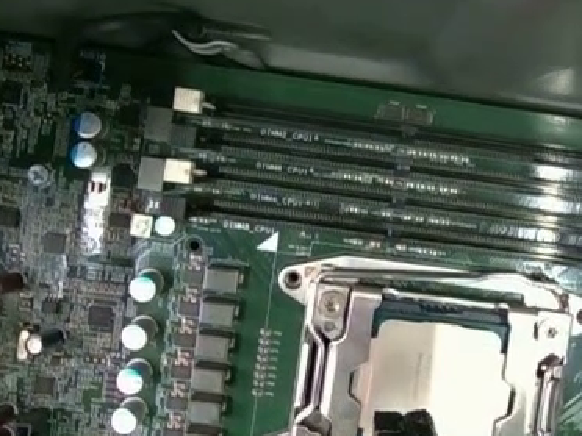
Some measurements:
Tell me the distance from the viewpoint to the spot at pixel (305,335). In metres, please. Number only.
0.19
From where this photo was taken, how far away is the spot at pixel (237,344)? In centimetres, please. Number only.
20
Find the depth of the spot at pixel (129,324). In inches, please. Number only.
8
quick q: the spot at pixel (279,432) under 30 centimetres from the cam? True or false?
true
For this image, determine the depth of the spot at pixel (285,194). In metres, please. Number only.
0.19
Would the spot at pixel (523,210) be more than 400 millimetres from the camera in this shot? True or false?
false
